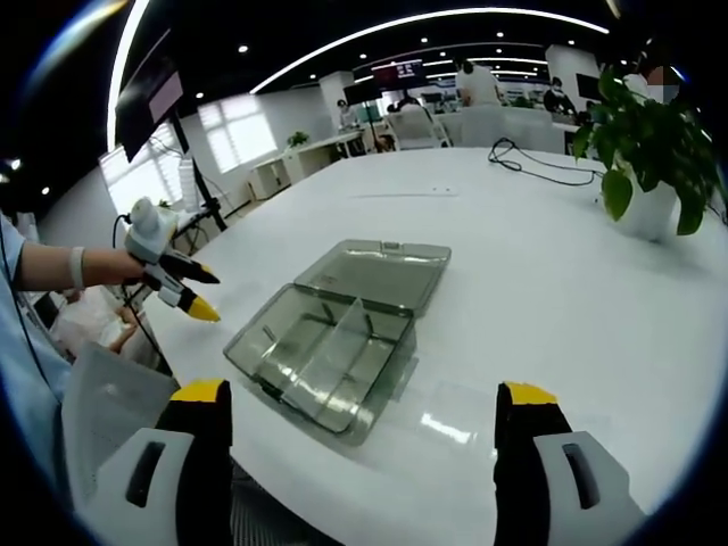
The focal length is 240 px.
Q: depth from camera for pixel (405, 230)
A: about 40.4 centimeters
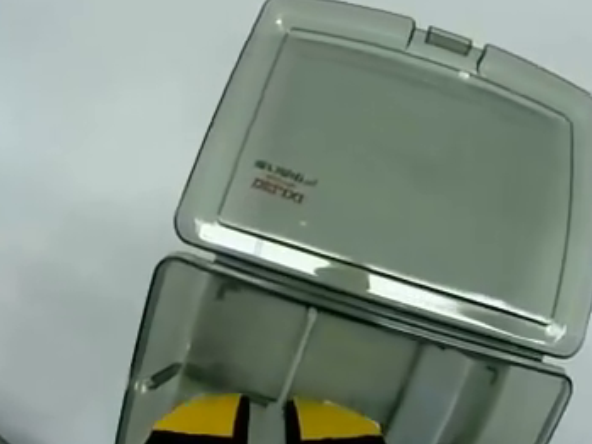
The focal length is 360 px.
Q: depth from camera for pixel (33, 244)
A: about 17.7 centimeters
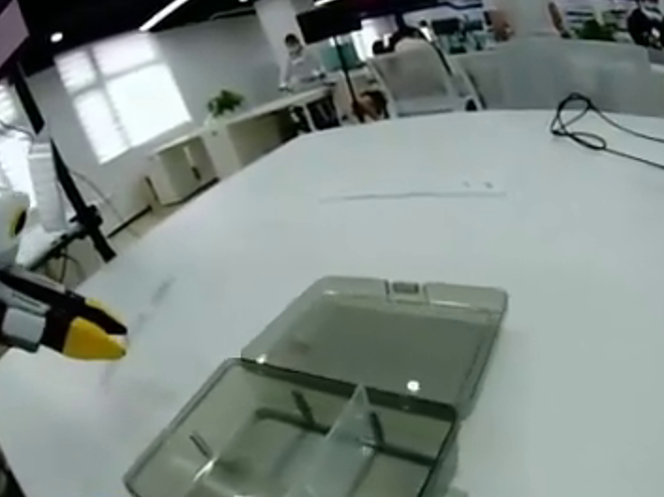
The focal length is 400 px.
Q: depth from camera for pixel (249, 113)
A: about 381.4 centimeters
